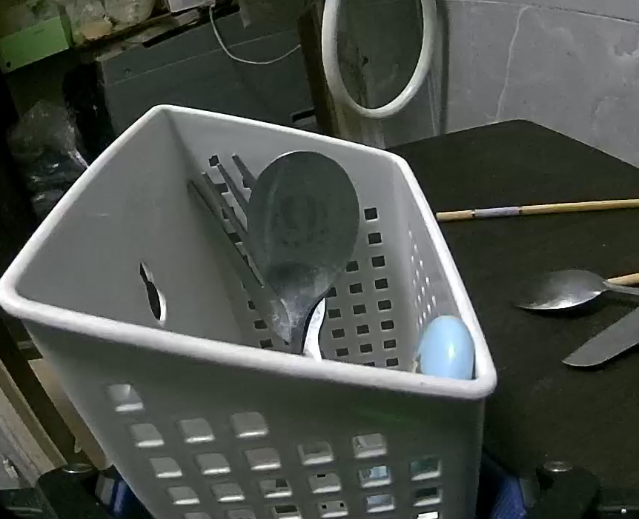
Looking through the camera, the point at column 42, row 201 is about 60.3 inches away.
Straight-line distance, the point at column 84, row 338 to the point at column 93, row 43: 77.1 inches.
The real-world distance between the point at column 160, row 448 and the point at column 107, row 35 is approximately 76.8 inches.
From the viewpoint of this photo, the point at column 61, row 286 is 3.9 inches away.
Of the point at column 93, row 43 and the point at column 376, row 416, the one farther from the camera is the point at column 93, row 43.
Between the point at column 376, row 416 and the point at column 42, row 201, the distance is 66.3 inches.
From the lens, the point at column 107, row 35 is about 67.7 inches away.
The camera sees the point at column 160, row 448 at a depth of 3.7 inches.
